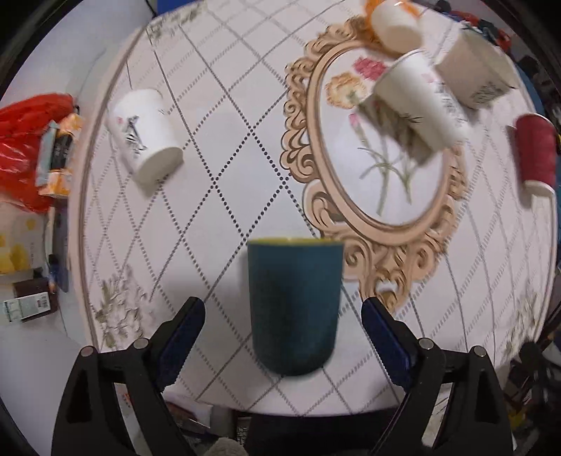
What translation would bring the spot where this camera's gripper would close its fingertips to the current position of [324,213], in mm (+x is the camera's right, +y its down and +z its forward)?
(38, -56, 56)

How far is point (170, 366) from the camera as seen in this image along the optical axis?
0.213ft

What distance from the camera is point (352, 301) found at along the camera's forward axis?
0.609 ft

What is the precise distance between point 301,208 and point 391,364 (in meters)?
0.14

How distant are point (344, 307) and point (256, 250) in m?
0.11

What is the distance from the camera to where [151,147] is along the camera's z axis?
149mm

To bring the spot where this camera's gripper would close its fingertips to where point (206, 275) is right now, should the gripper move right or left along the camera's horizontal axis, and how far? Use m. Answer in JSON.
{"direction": "left", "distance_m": 0.073}

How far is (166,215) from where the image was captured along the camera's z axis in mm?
202

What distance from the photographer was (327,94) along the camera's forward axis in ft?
0.59

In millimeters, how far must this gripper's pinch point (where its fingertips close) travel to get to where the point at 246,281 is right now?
73

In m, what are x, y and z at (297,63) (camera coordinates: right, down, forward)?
(0.018, -0.194, 0.182)

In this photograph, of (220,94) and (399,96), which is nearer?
(399,96)

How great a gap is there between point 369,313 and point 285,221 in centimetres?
11.4

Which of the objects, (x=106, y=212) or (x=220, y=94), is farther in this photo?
(x=106, y=212)

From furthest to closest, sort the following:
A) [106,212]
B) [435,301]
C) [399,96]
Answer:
[106,212] → [435,301] → [399,96]

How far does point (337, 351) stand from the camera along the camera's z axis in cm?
18.8

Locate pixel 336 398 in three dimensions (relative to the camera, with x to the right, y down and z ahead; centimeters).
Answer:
(6.2, 18.2, 18.9)

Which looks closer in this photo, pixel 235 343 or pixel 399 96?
pixel 399 96

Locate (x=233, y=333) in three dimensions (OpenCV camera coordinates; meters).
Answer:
(-0.048, 0.096, 0.198)

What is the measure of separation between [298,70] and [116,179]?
255mm

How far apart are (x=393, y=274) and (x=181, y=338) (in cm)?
18.0

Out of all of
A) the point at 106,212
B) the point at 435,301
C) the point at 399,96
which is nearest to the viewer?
the point at 399,96

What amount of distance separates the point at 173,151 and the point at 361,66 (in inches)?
8.75

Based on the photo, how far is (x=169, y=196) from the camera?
0.20 m

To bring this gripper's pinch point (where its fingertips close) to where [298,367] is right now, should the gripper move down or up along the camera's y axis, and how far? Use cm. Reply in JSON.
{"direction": "down", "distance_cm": 5.6}

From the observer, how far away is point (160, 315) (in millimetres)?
207

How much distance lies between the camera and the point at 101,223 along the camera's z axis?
8.43 inches
